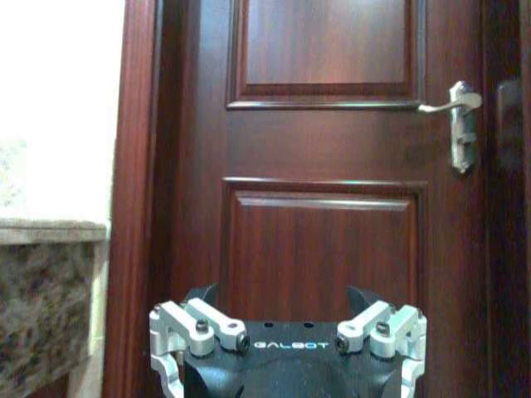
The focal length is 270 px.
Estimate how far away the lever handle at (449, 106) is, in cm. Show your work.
Physical size ≈ 11.6 cm
Edges: (419, 111), (481, 101)
Size in pixels = √((481 - 419)² + (111 - 101)²) = 63 px
Depth = focal length · physical size / size in pixels = 270 · 11.6 / 63 = 49.7 cm
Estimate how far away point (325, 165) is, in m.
0.598
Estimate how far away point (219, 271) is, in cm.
60.6
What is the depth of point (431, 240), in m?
0.563
